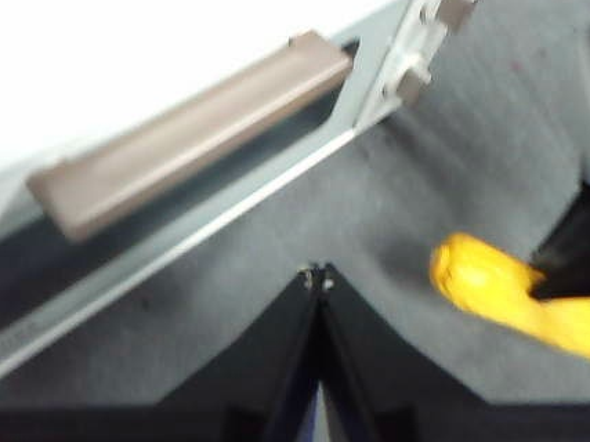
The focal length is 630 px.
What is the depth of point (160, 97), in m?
0.236
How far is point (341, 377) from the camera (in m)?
0.096
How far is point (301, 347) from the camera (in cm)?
9.7
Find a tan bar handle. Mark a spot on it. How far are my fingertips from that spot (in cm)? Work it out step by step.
Where the fingertips would meet: pixel (323, 309), depth: about 12.3 cm
Tan bar handle: pixel (84, 192), depth: about 21.8 cm
Ahead = object depth - fingertip depth = 21.8 - 12.3 = 9.5 cm
Right of the fingertips: about -8.2 cm
Down from the fingertips: about -1.8 cm
Distance = sqrt(ahead^2 + right^2 + down^2) = sqrt(9.5^2 + (-8.2)^2 + (-1.8)^2) = 12.7 cm
